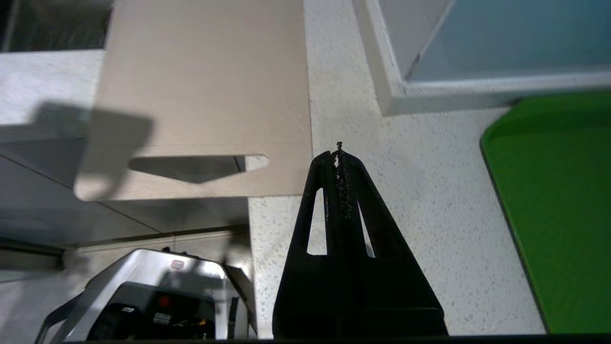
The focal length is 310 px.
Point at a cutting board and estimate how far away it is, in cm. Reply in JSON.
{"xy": [202, 91], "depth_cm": 36.2}
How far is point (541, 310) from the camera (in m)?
0.284
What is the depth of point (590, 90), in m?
0.368
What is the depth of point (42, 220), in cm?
71.2
